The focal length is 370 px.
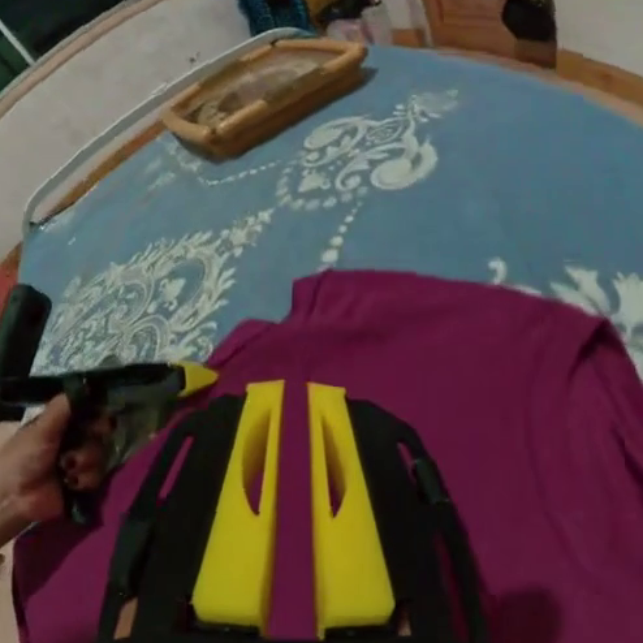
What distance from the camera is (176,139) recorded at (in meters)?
1.102

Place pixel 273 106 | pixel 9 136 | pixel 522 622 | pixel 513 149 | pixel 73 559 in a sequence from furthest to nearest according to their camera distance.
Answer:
1. pixel 9 136
2. pixel 273 106
3. pixel 513 149
4. pixel 73 559
5. pixel 522 622

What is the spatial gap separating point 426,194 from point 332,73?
520 millimetres

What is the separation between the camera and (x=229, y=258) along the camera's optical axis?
0.637 m

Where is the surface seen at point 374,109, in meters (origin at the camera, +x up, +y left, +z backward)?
(0.488, -0.124, -0.785)

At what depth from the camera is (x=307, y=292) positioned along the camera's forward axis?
1.586ft

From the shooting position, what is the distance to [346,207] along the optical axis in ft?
2.022

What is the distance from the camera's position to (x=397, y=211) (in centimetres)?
57.3

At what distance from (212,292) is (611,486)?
0.601 meters

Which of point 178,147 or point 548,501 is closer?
point 548,501

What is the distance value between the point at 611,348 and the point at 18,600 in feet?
2.922

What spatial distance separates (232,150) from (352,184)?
15.31 inches

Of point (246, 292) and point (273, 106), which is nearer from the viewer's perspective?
point (246, 292)

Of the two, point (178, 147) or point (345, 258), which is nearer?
point (345, 258)

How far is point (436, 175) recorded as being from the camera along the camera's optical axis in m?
0.592

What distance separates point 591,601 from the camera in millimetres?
205

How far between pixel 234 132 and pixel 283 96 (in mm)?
146

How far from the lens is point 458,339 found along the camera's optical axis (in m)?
0.394

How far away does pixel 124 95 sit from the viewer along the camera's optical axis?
300.4cm

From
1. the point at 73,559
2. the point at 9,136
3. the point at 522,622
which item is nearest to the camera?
the point at 522,622

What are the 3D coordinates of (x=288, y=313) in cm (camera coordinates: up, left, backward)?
(1.4, 4.8, -53.0)

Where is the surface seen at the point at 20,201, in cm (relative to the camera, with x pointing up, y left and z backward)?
(140.3, 299.0, -292.2)

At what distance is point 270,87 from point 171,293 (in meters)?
0.626
